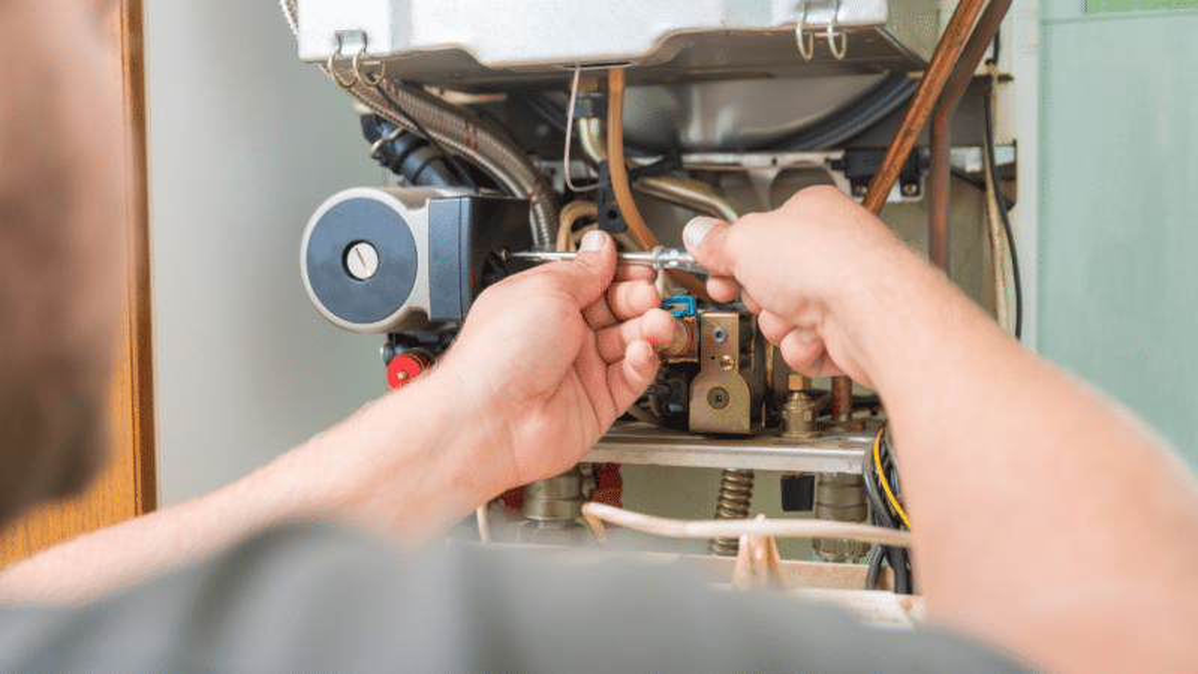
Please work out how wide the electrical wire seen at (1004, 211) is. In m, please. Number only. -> 0.005
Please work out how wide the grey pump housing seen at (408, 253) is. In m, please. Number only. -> 0.095
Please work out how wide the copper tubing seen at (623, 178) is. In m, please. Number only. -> 0.012
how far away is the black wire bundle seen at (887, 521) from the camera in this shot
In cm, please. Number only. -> 67.9
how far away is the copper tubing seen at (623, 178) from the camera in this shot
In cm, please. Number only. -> 84.2
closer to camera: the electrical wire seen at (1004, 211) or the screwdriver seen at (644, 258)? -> screwdriver
